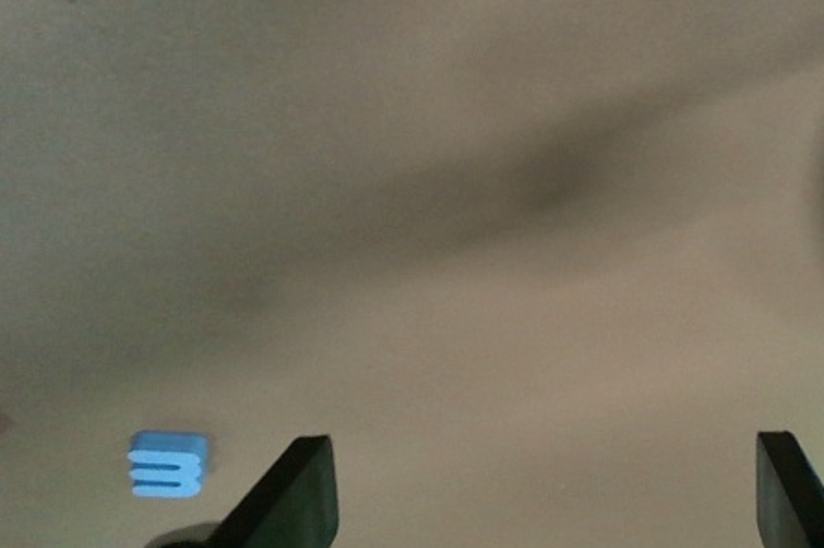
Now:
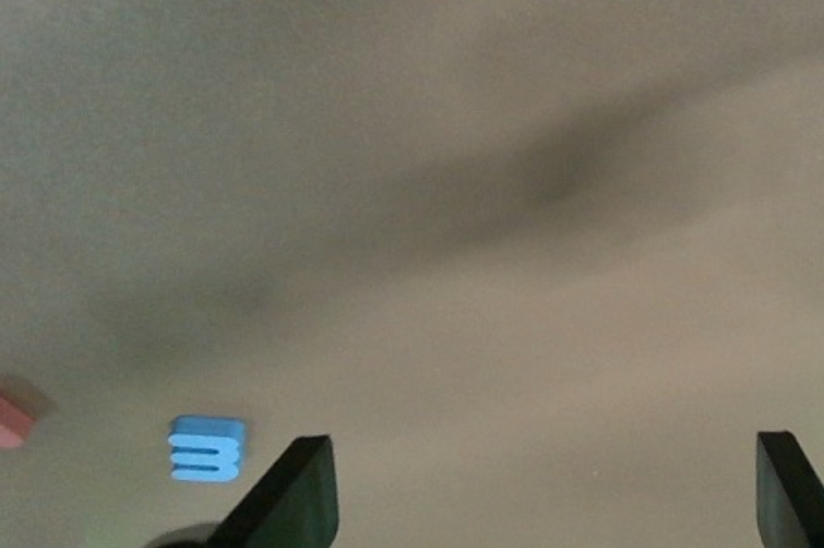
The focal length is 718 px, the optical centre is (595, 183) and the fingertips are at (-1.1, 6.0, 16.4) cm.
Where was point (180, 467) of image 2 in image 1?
[140, 484]
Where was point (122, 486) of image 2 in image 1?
[81, 503]
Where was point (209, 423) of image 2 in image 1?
[170, 439]
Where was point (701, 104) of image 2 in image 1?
[683, 114]
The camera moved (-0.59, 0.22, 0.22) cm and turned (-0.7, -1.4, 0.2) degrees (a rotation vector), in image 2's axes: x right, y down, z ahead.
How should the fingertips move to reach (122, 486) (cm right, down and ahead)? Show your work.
Same point in image 1: (81, 503)
Lens distortion: small
Without the rotation = (81, 503) rotated by (0.7, 1.4, -0.2) degrees = (111, 489)
Disparity in x = 111 - 122 = -11 px
Pixels from centre = 111 - 595 = -484 px
Depth = (focal length · move right - pixels from centre · move ahead) / disparity = (718 · (-0.59) - (-484) · 0.22) / (-11) = (-423.62 - (-106.48)) / (-11) = -317.14 / (-11) = 28.8 cm
Right of the camera ≈ -19.2 cm
Down from the camera ≈ 12.4 cm
From the fingertips = (right, down, depth) - fingertips = (-19.2, 12.4, 28.8) - (-1.1, 6.0, 16.4) = (-18.1, 6.4, 12.4) cm
Would closing now pinch that exact spot? no
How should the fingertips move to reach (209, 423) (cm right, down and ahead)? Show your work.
Same point in image 1: (170, 439)
Lens distortion: small
Without the rotation = (170, 439) rotated by (0.7, 1.4, -0.2) degrees = (196, 427)
Disparity in x = 196 - 209 = -13 px
Pixels from centre = 196 - 595 = -399 px
Depth = (focal length · move right - pixels from centre · move ahead) / disparity = (718 · (-0.59) - (-399) · 0.22) / (-13) = (-423.62 - (-87.78)) / (-13) = -335.84 / (-13) = 25.8 cm
Right of the camera ≈ -14.1 cm
Down from the camera ≈ 8.8 cm
From the fingertips = (right, down, depth) - fingertips = (-14.1, 8.8, 25.8) - (-1.1, 6.0, 16.4) = (-13.0, 2.8, 9.4) cm
Would closing now pinch that exact spot? no
